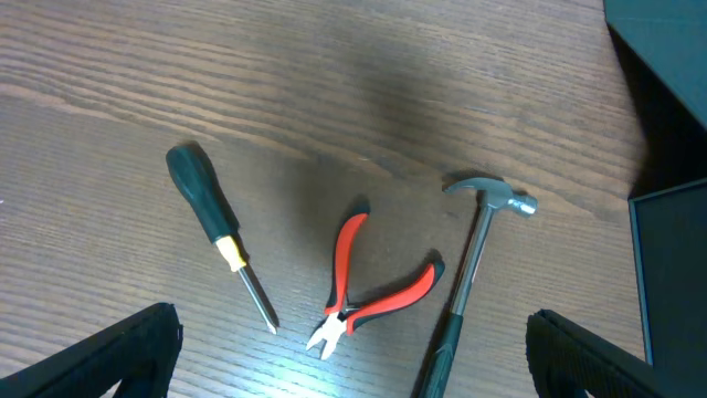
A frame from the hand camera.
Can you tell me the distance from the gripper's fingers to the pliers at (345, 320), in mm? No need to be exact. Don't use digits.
one hundred fifty-eight millimetres
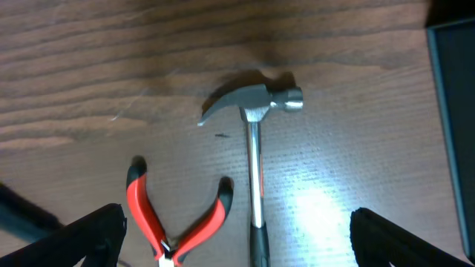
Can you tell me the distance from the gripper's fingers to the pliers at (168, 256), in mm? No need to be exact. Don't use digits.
one hundred thirty-one millimetres
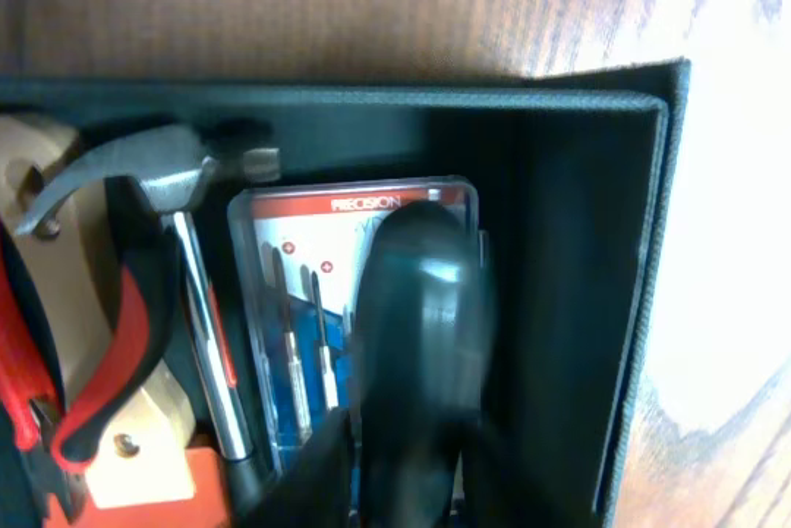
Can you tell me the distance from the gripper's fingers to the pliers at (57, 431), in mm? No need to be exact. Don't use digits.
one hundred thirteen millimetres
